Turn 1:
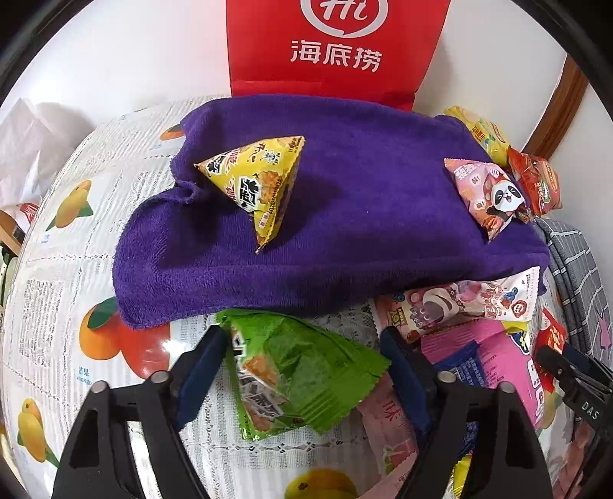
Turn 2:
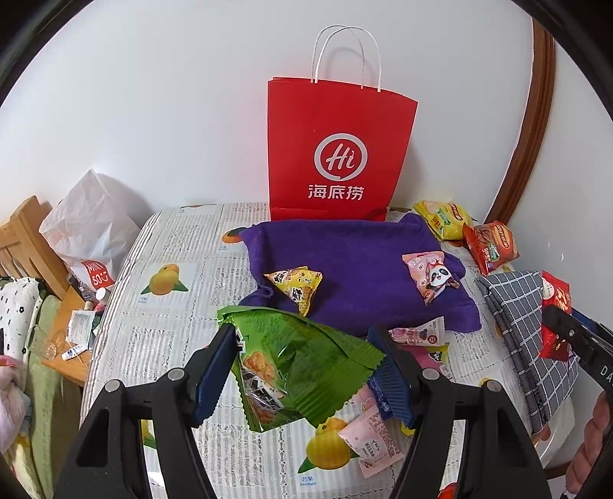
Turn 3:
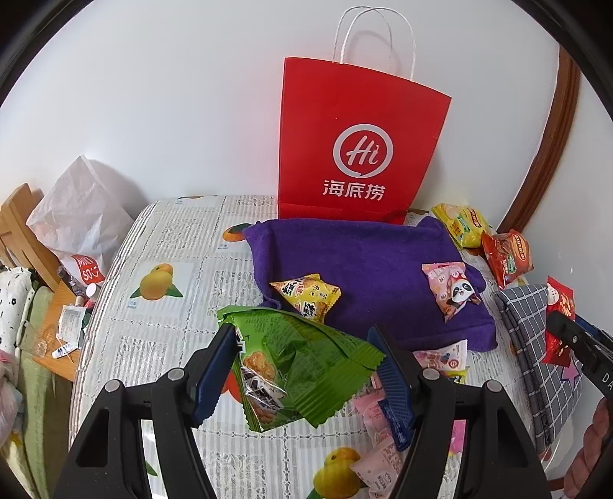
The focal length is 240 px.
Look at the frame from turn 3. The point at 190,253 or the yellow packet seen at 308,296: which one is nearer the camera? yellow packet seen at 308,296
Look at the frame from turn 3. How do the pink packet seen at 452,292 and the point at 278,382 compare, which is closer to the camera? point at 278,382
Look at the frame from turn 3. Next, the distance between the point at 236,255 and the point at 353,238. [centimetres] 19
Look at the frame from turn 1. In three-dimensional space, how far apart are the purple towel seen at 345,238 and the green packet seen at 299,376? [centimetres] 10
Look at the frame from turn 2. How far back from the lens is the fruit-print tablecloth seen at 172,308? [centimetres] 31
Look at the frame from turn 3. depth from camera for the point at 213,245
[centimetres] 36
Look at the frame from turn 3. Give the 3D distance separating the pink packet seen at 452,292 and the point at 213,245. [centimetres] 37
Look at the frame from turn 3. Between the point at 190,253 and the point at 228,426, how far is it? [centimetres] 26
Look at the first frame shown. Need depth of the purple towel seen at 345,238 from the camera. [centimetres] 16
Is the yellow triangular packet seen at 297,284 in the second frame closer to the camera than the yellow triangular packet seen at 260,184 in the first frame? no
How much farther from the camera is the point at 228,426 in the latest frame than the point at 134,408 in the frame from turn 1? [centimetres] 14
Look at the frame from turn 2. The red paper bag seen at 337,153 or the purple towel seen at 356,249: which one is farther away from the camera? purple towel
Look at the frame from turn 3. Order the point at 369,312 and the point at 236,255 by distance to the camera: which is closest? point at 369,312
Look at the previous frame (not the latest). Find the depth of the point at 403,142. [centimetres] 32
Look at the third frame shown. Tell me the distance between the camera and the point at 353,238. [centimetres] 37
